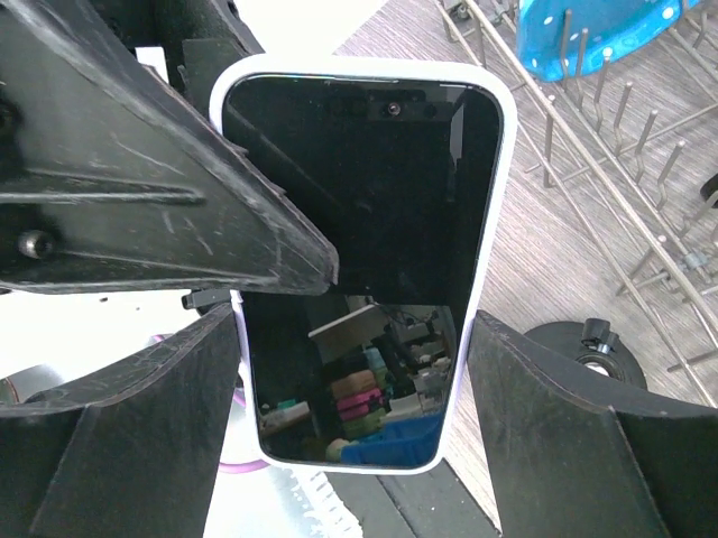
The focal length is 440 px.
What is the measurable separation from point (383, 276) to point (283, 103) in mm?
57

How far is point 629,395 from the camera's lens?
0.251ft

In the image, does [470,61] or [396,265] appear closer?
[396,265]

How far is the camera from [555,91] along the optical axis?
44.5 centimetres

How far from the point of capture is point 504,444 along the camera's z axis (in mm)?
106

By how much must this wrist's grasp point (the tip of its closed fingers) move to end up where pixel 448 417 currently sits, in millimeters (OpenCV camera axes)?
(34, 35, 7)

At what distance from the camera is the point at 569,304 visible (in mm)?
387

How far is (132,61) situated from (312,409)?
120 mm

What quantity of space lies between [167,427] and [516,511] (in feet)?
0.26

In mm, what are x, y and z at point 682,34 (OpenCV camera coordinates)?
(301, -220, 408)

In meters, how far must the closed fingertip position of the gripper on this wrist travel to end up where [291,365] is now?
0.03

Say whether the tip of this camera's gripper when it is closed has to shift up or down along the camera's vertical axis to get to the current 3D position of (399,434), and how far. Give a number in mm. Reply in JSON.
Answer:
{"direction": "down", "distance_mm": 43}

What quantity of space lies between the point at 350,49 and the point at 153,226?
0.53 m

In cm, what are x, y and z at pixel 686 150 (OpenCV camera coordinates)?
(29.0, -10.5, 38.7)

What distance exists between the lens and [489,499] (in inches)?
14.43

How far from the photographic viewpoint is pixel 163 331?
349mm

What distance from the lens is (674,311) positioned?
0.36 m

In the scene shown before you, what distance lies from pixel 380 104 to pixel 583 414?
0.08 meters

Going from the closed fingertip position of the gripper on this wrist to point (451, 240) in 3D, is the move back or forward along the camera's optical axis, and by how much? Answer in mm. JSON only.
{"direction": "back", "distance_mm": 23}

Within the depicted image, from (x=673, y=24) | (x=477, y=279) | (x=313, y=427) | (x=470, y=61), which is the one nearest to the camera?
(x=477, y=279)

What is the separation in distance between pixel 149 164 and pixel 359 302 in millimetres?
71

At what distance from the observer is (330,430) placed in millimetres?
162

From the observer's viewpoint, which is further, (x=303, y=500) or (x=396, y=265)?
(x=303, y=500)

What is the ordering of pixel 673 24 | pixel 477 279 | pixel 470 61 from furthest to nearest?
pixel 470 61 > pixel 673 24 > pixel 477 279

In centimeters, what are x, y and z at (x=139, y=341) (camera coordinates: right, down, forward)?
(-18.1, 6.0, 35.7)

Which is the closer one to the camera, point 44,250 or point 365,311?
point 44,250

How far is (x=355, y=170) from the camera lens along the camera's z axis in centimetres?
11.8
